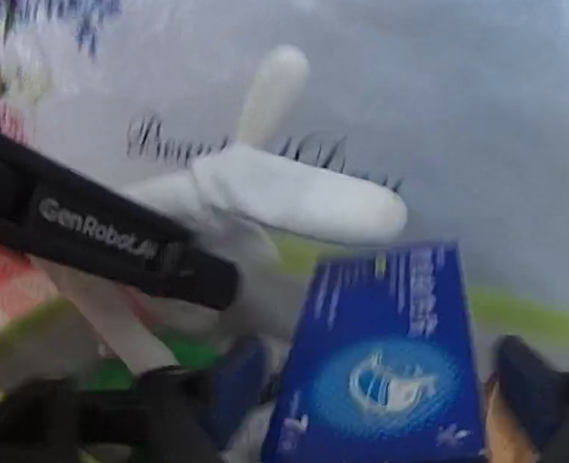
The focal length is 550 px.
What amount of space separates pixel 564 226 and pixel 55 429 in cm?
20.5

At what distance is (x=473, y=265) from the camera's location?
0.238m

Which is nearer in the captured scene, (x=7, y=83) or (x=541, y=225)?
(x=541, y=225)

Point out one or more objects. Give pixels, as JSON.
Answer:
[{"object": "blue medicine carton", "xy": [385, 368]}]

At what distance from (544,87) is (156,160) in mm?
216

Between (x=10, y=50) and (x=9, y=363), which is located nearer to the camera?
(x=9, y=363)

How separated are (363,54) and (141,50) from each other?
134 millimetres

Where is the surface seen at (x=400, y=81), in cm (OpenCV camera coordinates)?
(4.8, -6.4, 22.6)

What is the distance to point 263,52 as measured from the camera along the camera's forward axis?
25.5 centimetres

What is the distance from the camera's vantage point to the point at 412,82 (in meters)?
0.223

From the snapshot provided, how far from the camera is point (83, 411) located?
82 millimetres

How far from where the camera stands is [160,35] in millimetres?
284

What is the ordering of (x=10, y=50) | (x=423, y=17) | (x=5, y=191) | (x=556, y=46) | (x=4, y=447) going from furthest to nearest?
(x=10, y=50) → (x=423, y=17) → (x=556, y=46) → (x=5, y=191) → (x=4, y=447)

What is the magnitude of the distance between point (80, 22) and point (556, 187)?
0.939ft

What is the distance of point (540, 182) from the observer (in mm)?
209

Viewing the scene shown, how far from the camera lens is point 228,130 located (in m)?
0.282

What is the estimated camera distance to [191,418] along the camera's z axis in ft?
0.266

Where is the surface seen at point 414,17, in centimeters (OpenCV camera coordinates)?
(5.2, -8.9, 21.2)
